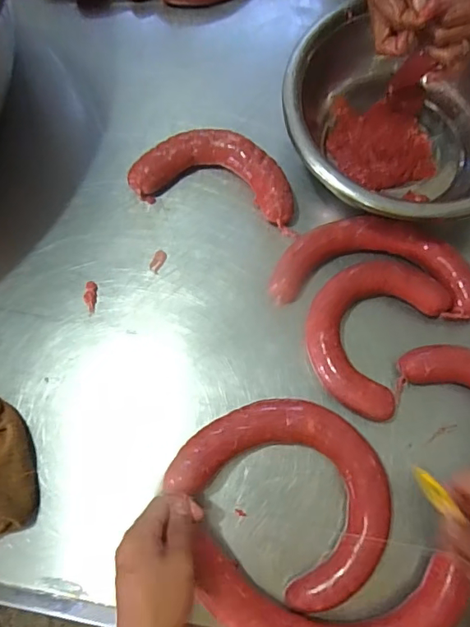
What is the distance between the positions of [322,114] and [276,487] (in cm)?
45.6

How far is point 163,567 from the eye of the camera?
1.317 ft

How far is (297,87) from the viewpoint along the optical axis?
1.823ft

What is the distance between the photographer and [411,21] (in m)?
0.494

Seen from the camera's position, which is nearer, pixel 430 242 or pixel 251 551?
pixel 251 551

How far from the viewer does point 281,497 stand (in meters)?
0.527

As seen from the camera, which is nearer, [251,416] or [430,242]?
[251,416]

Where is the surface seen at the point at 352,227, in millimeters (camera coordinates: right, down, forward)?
(137, -101, 583)

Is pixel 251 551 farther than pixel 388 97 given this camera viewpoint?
No

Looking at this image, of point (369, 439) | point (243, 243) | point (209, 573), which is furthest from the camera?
point (243, 243)

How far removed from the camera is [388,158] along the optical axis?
60.8 centimetres

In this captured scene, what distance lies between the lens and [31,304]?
58.9 cm

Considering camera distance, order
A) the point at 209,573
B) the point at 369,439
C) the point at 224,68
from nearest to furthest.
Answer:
1. the point at 209,573
2. the point at 369,439
3. the point at 224,68

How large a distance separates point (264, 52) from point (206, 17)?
0.379 ft

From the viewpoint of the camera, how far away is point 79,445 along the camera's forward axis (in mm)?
558

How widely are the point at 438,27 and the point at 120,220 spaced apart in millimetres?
412

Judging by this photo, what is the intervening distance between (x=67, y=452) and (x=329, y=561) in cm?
30.0

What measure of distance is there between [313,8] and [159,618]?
29.69 inches

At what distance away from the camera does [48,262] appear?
602 millimetres

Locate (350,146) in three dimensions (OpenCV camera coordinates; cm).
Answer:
(14.5, -21.0, 62.6)

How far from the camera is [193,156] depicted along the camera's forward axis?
0.615m

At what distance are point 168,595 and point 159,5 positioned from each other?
29.51 inches

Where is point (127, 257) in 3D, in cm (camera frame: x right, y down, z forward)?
(-13.2, -6.9, 61.2)
